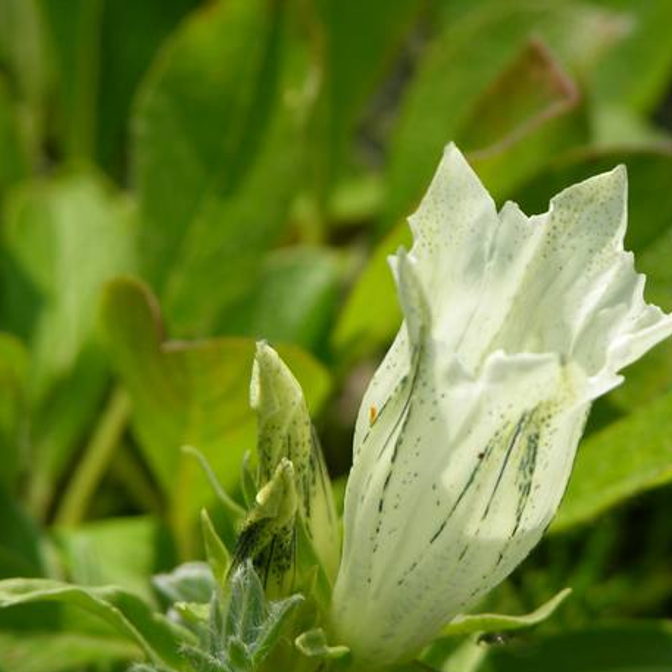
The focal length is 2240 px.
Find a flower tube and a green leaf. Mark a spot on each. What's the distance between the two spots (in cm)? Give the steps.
Flower tube: pixel (481, 397), depth: about 16.5 cm
Green leaf: pixel (637, 662), depth: about 21.4 cm
Gap across the image: about 2.9 cm
Depth gap = 21.4 - 16.5 = 4.9 cm
Distance = sqrt(gap across the image^2 + depth gap^2) = sqrt(2.9^2 + 4.9^2) = 5.7 cm
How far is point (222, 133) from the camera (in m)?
0.25
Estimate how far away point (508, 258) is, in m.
0.17
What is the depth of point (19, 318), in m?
0.25
